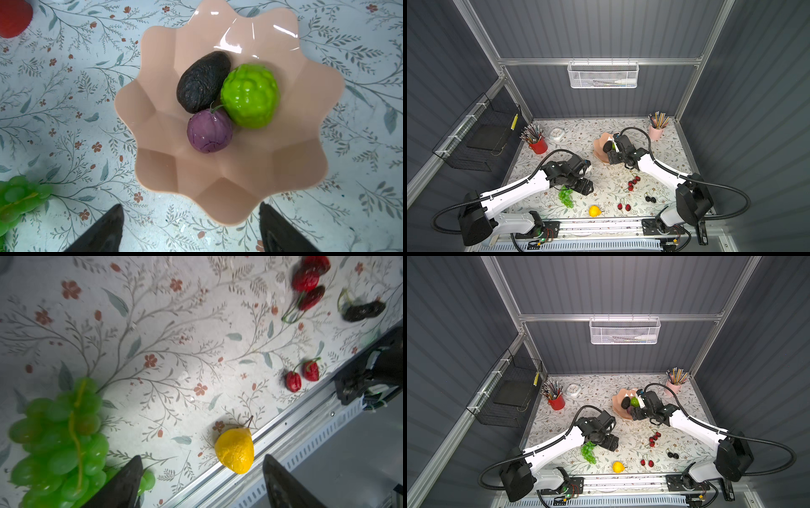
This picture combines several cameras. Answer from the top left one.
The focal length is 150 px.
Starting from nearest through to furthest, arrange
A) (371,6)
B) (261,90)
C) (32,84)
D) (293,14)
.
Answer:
(261,90)
(293,14)
(371,6)
(32,84)

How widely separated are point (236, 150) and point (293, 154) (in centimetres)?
6.6

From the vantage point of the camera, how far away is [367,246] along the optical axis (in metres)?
0.195

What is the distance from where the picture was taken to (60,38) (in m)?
0.297

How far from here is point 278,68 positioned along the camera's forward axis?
0.699 feet

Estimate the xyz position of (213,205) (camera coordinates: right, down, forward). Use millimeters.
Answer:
(13, 79, 166)

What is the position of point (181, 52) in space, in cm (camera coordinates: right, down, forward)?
(-3.1, -10.3, 22.8)

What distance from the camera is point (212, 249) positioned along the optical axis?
205 millimetres

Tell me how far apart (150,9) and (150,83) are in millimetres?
173

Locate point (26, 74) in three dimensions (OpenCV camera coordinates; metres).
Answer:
(-0.350, -0.097, 0.286)

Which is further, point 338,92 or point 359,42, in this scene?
point 359,42

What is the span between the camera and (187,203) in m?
0.219

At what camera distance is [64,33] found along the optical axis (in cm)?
29.9

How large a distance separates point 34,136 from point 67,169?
0.094m

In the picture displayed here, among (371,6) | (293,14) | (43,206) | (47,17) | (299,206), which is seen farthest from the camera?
(47,17)

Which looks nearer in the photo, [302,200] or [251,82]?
[251,82]

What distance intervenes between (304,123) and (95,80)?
1.093 ft

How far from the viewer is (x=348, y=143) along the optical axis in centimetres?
22.0

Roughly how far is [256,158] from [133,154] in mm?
181

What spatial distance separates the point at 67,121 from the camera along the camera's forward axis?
258 millimetres

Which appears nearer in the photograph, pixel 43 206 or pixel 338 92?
pixel 338 92

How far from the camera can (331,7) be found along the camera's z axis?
26.3 centimetres

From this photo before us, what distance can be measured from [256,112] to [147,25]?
0.258m
